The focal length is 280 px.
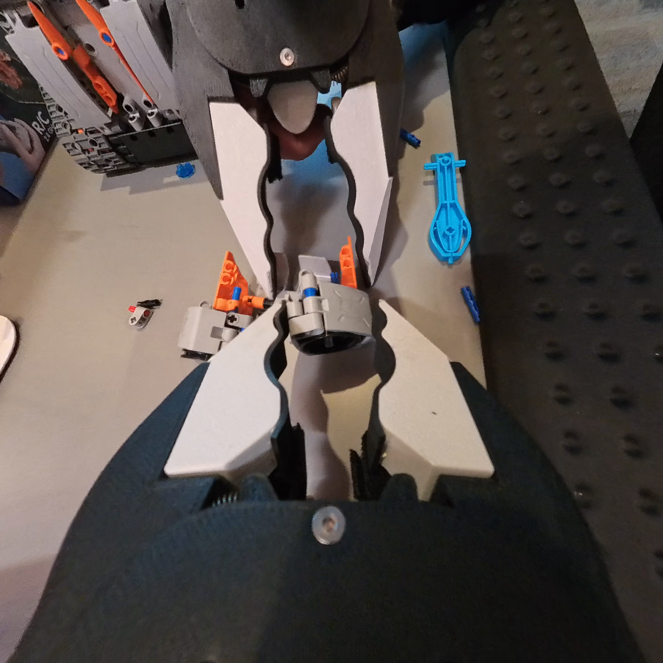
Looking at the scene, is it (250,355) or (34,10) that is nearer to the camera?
(250,355)

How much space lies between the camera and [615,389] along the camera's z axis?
0.435 ft

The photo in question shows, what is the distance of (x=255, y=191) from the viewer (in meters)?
0.145

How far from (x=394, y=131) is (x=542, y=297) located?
0.117m

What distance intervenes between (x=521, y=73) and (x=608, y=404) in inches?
9.39

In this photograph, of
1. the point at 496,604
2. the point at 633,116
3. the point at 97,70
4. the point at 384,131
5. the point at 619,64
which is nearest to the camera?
the point at 496,604

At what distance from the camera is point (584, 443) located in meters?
0.128

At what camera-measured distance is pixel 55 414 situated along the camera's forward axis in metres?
0.192

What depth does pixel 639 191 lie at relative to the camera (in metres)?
0.164

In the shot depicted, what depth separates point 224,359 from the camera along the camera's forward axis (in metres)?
0.094

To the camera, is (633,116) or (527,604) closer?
(527,604)

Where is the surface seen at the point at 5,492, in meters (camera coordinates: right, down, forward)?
(-0.210, 0.103, 0.179)

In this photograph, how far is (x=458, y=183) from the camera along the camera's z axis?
8.17 inches

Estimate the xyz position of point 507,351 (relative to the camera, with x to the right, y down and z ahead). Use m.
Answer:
(0.096, 0.011, 0.152)

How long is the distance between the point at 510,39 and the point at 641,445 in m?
0.298

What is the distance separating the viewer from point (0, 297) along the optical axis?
23.5 centimetres

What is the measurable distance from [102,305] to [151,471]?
0.216 meters

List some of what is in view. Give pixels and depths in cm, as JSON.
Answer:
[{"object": "grey curved fender module", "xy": [344, 308], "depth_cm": 13.2}]
